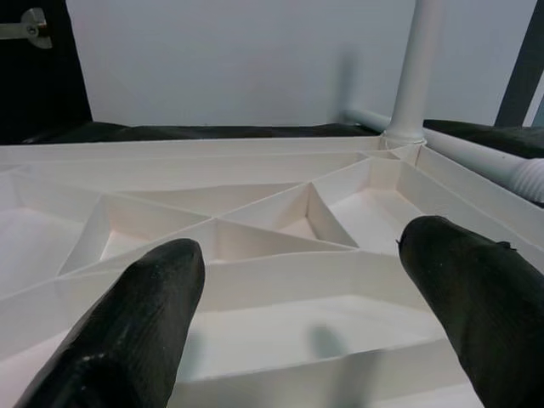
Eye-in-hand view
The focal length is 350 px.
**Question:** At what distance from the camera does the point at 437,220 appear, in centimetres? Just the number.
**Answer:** 9.4

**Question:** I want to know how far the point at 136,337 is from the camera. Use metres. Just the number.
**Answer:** 0.061

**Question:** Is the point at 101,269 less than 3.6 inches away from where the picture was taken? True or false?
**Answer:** False.

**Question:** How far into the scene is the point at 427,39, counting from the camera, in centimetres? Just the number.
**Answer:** 39.4

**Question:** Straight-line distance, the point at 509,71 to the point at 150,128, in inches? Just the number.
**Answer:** 29.6

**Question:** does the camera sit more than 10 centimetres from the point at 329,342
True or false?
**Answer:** True.

